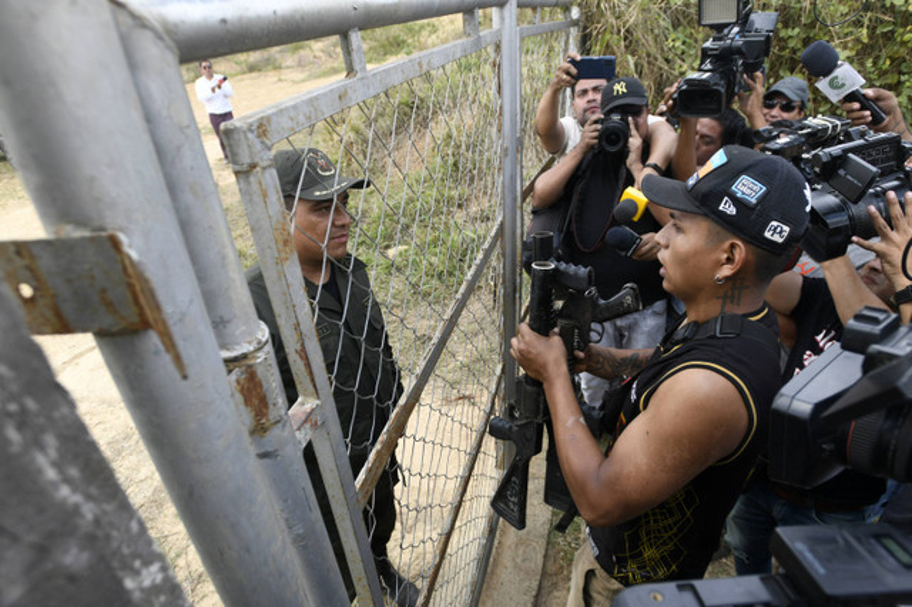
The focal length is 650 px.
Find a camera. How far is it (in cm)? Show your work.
Pixel: (852, 188)
Opposite edges: (811, 255), (888, 133)
Apparent span = √((888 − 811)² + (255 − 133)²) = 144 px
Real span ≈ 29.2 cm
Depth = focal length × real span / apparent span = 650 × 29.2 / 144 = 131.8 cm
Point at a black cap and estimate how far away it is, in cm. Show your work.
Pixel: (743, 197)
Opposite edges: (644, 177), (810, 210)
Apparent span = √((810 − 644)² + (210 − 177)²) = 169 px
Real span ≈ 27.3 cm
Depth = focal length × real span / apparent span = 650 × 27.3 / 169 = 105.0 cm
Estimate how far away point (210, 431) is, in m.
0.533
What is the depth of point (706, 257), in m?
1.078
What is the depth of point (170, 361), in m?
0.501
